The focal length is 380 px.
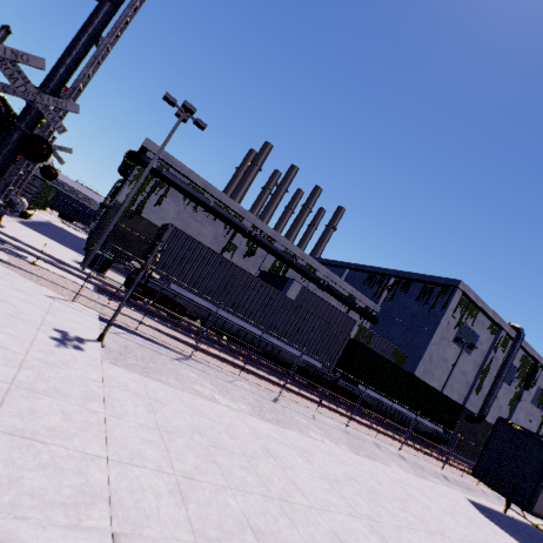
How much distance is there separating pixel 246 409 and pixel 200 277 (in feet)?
28.9

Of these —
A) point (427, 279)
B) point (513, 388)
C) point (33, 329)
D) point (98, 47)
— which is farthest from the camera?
point (513, 388)

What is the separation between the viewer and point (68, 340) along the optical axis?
829cm

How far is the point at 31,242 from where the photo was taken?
795 inches

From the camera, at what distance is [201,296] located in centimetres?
1913

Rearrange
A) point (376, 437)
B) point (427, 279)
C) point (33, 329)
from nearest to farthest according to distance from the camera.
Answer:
point (33, 329) < point (376, 437) < point (427, 279)

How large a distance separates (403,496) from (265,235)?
1227 inches

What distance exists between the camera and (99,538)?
10.9 feet

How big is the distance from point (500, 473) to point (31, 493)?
1687 cm

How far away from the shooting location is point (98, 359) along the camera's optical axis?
318 inches

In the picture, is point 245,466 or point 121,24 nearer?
point 245,466

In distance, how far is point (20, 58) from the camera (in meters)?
9.27

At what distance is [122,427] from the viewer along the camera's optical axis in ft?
18.4

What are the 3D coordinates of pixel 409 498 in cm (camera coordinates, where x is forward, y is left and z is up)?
(979, -388, -640)

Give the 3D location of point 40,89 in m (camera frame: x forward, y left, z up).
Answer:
(10.67, 5.83, 4.59)

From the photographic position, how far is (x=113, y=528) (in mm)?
3535

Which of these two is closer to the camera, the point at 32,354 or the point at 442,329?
the point at 32,354

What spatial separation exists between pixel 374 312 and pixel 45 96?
4101 centimetres

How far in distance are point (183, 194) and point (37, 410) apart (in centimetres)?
3105

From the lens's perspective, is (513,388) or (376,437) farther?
(513,388)

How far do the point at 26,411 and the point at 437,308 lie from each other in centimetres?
3966

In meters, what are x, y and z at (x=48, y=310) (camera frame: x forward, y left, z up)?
(9.71, 5.33, -1.01)

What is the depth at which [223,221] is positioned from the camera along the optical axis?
36132mm
